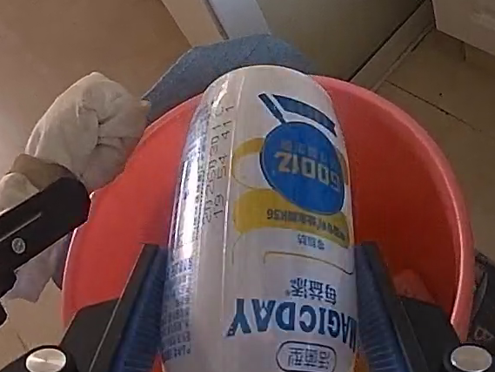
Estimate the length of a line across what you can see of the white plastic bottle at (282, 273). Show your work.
Real size ≈ 3.6 cm
Edge pixels: (170, 270), (353, 275)
Apparent size = √((353 − 170)² + (275 − 270)²) = 183 px
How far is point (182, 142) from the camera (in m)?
0.316
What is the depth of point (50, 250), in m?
0.178
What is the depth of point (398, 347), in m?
0.082
